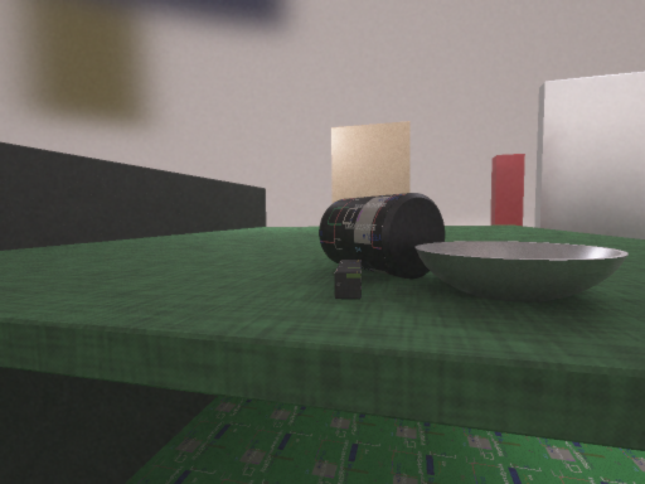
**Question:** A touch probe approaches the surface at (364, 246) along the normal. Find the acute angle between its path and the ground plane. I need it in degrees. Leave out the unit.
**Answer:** 13

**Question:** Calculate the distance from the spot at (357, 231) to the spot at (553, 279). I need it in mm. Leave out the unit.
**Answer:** 155

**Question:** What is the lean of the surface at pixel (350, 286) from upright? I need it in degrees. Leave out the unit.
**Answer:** 0

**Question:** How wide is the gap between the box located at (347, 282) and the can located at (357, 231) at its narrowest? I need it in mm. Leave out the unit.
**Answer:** 10

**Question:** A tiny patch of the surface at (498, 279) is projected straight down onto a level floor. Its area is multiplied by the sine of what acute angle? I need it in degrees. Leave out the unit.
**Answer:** 39

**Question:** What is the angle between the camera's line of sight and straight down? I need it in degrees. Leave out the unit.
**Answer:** 85

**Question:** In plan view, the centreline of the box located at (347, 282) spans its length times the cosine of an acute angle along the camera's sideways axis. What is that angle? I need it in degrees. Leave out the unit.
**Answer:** 83

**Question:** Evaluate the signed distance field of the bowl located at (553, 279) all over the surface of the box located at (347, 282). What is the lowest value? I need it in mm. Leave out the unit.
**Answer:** 42

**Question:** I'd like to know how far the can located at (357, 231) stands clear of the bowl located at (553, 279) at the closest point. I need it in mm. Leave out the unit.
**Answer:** 6

